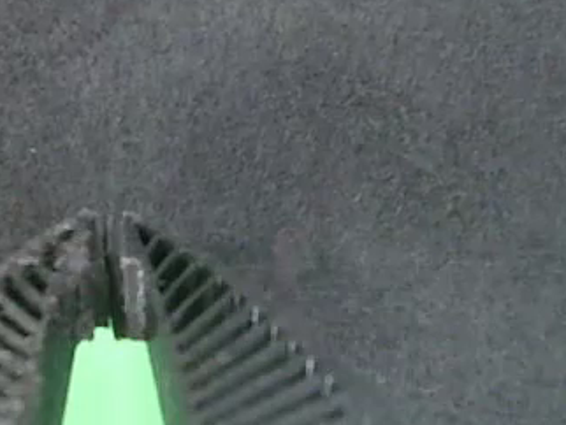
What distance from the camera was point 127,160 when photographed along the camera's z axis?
0.141m

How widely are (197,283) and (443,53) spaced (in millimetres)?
63

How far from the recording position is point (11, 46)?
0.135 meters

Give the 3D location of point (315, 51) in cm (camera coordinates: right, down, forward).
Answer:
(0.6, -2.8, 14.2)

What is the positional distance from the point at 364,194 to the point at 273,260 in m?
0.020

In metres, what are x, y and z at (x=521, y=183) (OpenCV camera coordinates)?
(0.042, -0.006, 0.150)

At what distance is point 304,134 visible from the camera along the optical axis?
0.472 ft

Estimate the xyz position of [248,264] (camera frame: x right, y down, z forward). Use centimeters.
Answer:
(-0.6, 0.9, 14.7)

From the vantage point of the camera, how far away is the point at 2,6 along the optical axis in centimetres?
13.4

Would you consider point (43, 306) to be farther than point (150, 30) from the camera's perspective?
No

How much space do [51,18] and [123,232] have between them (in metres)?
0.043

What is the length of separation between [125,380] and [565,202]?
83 millimetres

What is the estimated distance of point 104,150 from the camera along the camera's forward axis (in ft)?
0.461

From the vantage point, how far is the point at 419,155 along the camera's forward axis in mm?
147

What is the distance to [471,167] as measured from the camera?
0.148m

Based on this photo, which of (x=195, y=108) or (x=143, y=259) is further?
(x=195, y=108)

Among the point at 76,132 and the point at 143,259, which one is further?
the point at 76,132

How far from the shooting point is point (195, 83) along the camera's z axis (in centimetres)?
14.0

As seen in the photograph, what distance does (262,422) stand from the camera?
9.0 cm

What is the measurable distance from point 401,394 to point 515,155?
0.157 ft

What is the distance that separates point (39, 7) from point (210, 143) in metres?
0.039
